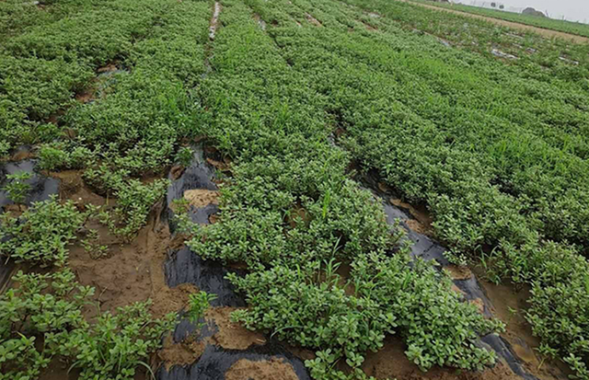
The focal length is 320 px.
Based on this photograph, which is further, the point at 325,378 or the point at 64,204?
the point at 64,204

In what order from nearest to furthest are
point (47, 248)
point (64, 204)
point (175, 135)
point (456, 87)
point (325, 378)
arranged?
1. point (325, 378)
2. point (47, 248)
3. point (64, 204)
4. point (175, 135)
5. point (456, 87)

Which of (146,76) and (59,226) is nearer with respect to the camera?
(59,226)

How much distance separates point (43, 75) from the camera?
7098 millimetres

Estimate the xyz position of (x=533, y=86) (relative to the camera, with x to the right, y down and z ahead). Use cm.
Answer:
(825, -356, 1098)

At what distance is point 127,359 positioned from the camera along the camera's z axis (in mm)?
2645

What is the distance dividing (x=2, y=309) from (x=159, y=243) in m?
1.65

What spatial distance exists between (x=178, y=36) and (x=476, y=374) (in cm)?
1274

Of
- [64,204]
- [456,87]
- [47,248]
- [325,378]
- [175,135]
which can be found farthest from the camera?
[456,87]

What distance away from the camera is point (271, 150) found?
19.4 ft

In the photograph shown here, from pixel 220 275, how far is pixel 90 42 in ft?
31.1

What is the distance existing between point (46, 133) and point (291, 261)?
5022mm

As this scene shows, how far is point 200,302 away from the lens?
10.2 feet

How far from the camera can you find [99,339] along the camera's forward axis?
2.65 m

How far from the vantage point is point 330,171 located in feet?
17.6

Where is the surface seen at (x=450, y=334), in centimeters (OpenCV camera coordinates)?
(148, 138, 303)

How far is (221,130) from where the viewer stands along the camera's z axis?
6301 millimetres

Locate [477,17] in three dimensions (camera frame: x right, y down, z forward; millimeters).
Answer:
(19854, -18804, 34562)

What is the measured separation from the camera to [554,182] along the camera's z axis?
585 cm

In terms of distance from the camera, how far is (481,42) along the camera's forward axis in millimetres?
19031

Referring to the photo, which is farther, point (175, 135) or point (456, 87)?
point (456, 87)

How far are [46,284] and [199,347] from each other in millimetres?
1579

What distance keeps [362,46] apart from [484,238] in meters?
11.4
